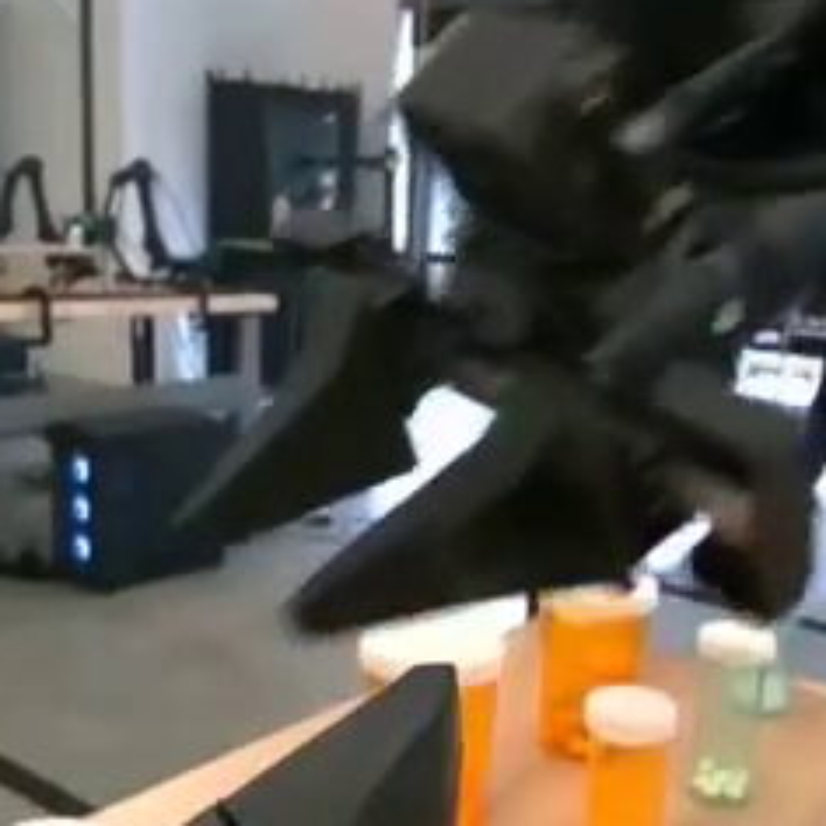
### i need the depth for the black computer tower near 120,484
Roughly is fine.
About 3235 mm.

